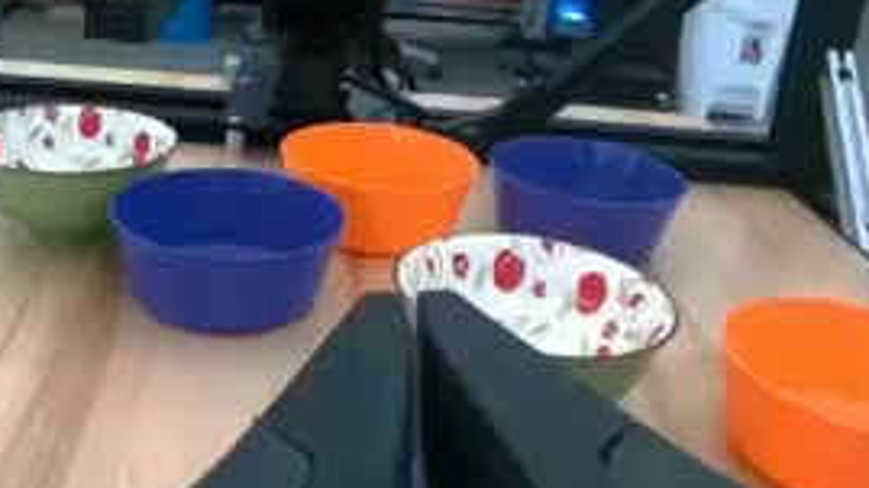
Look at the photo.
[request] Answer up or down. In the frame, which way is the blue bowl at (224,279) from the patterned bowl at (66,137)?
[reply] Down
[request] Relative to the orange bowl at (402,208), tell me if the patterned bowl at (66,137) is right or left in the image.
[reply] Left
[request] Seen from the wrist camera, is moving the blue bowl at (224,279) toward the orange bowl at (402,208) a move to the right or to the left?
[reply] Right
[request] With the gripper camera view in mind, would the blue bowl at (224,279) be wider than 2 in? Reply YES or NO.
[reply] YES
